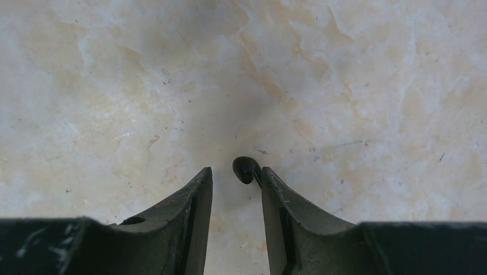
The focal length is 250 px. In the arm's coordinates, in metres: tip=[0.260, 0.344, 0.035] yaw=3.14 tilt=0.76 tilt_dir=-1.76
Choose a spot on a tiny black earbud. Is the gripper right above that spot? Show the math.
Tiny black earbud: at (244, 168)
Spot straight below the gripper: (233, 166)
Gap right in the picture ≈ 0.008 m
Gap up in the picture ≈ -0.001 m
Picture right, in the arm's axes = (cos(yaw), sin(yaw)) = (cos(3.14), sin(3.14)) = (-1.000, 0.002)
Picture up, in the arm's axes = (-sin(yaw), cos(yaw)) = (-0.002, -1.000)
Move = gap right × picture right + gap up × picture up = 0.008 × (-1.000, 0.002) + (-0.001) × (-0.002, -1.000) = (-0.008, 0.001) m
Target = tip + move = (0.260, 0.344) + (-0.008, 0.001) = (0.252, 0.345) m
Distance to move = √((-0.008)² + 0.001²) = 0.008 m
Lined up (within 0.02 m)? 0.008 < 0.02, so yes
